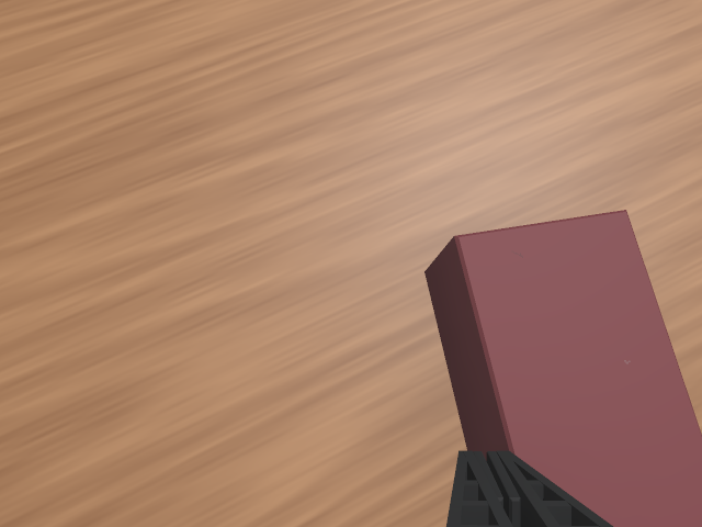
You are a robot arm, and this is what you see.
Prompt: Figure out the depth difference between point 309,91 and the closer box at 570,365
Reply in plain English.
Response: Roughly 0.050 metres.

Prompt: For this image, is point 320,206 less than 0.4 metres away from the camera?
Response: yes

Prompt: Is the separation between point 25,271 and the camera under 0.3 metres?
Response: yes

